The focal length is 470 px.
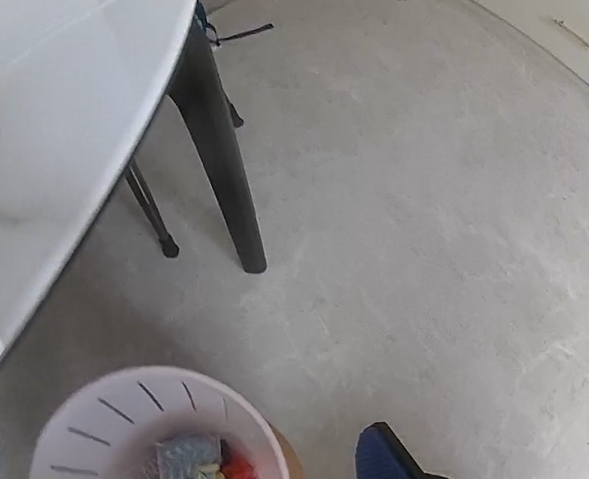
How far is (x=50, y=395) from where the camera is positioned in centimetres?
89.5

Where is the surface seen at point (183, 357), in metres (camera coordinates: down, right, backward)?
(0.250, -0.233, -0.950)

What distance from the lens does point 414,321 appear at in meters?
1.01

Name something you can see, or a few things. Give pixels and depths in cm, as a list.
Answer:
- floor (378, 93): 133.1 cm

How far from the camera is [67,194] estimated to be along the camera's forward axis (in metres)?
0.25

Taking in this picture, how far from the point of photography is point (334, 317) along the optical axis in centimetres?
100.5

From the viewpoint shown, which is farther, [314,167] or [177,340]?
[314,167]

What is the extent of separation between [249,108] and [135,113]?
1.05 metres

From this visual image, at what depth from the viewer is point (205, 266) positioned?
1053 millimetres

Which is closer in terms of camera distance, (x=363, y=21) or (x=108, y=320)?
(x=108, y=320)

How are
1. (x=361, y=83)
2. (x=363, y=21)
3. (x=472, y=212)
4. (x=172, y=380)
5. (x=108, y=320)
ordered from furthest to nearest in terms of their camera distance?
(x=363, y=21) → (x=361, y=83) → (x=472, y=212) → (x=108, y=320) → (x=172, y=380)

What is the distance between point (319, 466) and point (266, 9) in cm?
143.4

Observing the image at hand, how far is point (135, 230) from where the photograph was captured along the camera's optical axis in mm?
1093

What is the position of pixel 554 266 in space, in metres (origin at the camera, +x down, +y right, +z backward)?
(0.044, 0.689, -1.089)

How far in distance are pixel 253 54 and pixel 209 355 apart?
0.94 m

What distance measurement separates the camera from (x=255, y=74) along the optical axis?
1357 millimetres

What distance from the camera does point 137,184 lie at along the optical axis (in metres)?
0.84

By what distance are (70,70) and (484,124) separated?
4.120 feet
